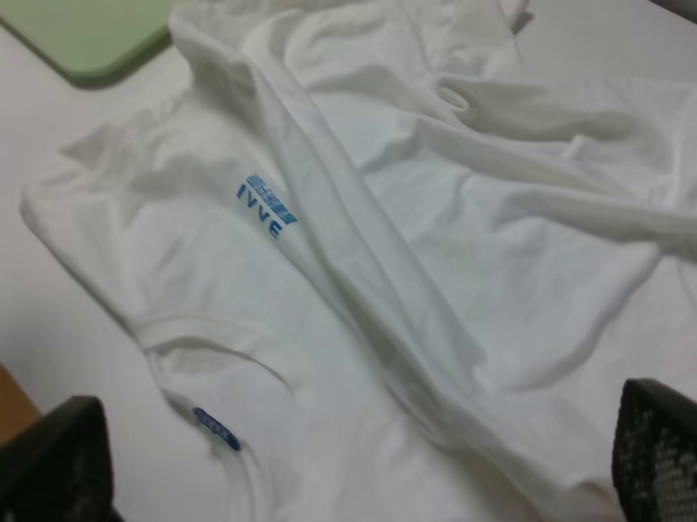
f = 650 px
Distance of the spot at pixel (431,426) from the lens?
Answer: 34.9 centimetres
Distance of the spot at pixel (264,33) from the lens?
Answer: 51.9 centimetres
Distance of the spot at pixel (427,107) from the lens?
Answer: 46.8 centimetres
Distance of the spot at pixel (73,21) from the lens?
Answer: 54.2 centimetres
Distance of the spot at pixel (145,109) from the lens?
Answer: 47.6 centimetres
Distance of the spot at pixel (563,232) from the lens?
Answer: 40.8 centimetres
